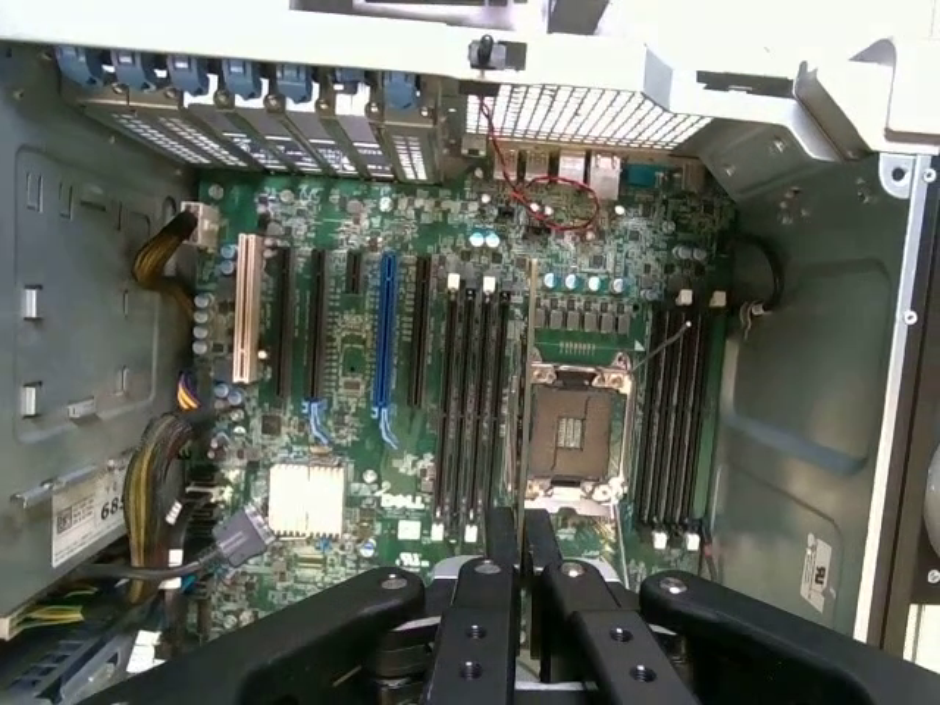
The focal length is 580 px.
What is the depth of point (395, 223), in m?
0.345
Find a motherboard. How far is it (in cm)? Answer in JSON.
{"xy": [442, 398], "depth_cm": 35.1}
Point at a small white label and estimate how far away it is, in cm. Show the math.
Location: (811, 570)
Endpoints: (812, 606), (820, 536)
Size in the image = sqrt((820 - 812)^2 + (606 - 536)^2) = 70 px
Real size: about 3.3 cm
Distance from the camera = focal length * real size / size in the image = 580 * 3.3 / 70 = 27.3 cm
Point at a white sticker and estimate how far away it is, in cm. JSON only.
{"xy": [84, 519], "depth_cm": 27.0}
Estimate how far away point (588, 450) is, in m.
0.360
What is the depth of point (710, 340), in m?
0.354
